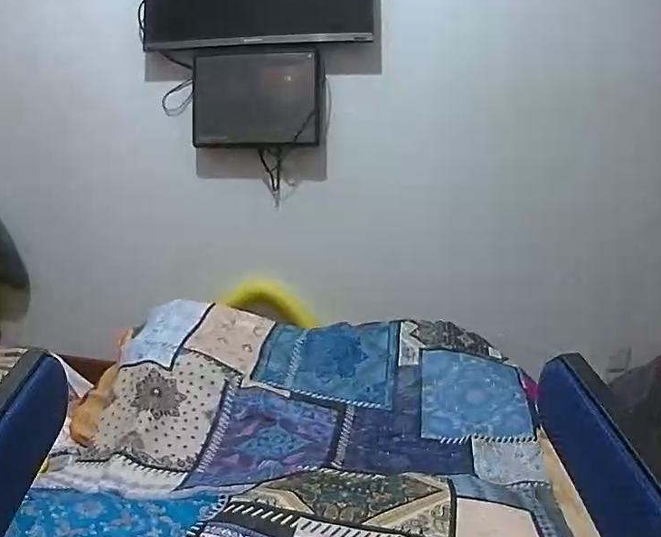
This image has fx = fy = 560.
From the camera, how far is the spot at pixel (336, 391)? Answer in meters.
Answer: From where the picture was taken, the spot at pixel (336, 391) is about 1.0m away.
What is the depth value of the spot at pixel (146, 176)? Answer in meters.
Answer: The camera's distance to the spot at pixel (146, 176) comes out to 1.8m.
Need the closer of the spot at pixel (359, 212) and the spot at pixel (344, 394) to the camera.
Answer: Of the spot at pixel (359, 212) and the spot at pixel (344, 394), the camera is closer to the spot at pixel (344, 394).
